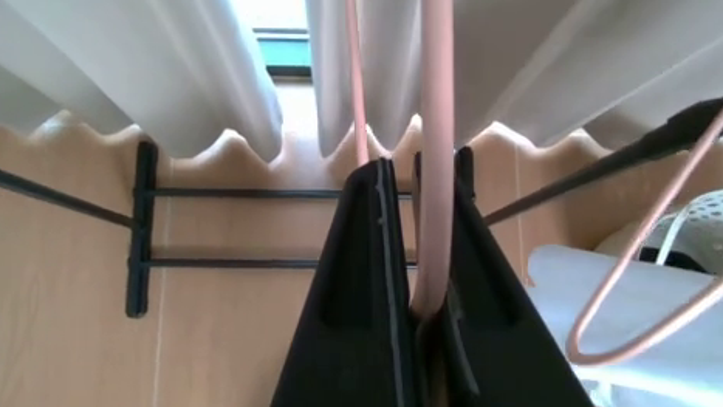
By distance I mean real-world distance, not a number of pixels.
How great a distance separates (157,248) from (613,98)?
101.3 centimetres

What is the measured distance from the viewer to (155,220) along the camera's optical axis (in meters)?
1.185

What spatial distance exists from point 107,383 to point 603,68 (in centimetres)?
118.2

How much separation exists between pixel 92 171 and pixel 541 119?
1.053 m

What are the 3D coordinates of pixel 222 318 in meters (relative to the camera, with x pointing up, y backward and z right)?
(-0.260, -1.153, -0.317)

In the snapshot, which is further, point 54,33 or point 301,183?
point 301,183

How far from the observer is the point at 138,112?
0.895 metres

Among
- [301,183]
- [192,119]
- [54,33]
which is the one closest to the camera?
[54,33]

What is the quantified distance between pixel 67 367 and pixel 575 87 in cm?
121.1

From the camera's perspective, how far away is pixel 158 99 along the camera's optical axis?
0.905 metres

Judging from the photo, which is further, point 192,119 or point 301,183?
point 301,183

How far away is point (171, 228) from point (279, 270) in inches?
10.71

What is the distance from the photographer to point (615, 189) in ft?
4.138

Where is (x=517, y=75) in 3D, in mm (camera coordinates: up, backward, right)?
(207, -810, 251)

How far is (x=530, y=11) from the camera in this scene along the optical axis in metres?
0.660

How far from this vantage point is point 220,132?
3.883 ft

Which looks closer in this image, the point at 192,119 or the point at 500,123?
the point at 192,119

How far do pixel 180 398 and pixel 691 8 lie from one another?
1.174 meters

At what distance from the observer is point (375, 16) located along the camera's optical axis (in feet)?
2.230

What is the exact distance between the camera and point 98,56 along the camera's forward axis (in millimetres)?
711

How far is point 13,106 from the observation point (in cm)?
106.9

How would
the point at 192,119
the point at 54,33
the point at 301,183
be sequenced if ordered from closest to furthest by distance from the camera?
the point at 54,33 → the point at 192,119 → the point at 301,183

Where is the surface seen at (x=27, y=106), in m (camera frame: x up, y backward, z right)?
(0.213, -1.092, -0.727)
